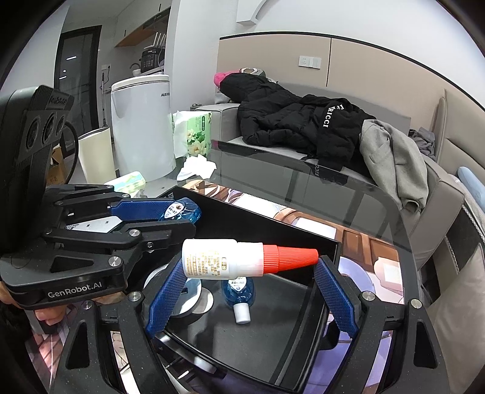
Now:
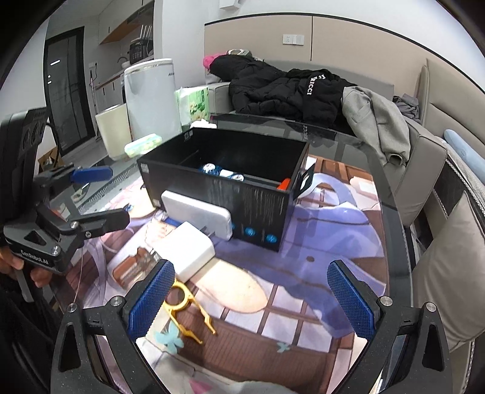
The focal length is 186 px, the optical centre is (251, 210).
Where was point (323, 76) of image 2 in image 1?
[341, 107]
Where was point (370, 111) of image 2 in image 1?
[389, 149]
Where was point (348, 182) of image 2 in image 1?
[371, 269]
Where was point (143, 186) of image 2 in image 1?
hidden
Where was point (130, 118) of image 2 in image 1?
[114, 145]
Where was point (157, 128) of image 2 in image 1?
[145, 160]
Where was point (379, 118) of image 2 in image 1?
[398, 157]
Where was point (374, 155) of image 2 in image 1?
[397, 214]
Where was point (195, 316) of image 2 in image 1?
out of view
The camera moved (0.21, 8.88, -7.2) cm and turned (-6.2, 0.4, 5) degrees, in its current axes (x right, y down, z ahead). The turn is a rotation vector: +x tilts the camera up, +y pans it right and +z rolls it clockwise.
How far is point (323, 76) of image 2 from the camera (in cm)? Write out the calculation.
Same point in image 1: (341, 107)
Lens distortion: too large to triangulate
Depth by eye ≈ 66.2 cm
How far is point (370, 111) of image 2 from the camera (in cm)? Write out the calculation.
Same point in image 1: (389, 149)
Lens distortion: too large to triangulate
Depth by eye ≈ 63.0 cm
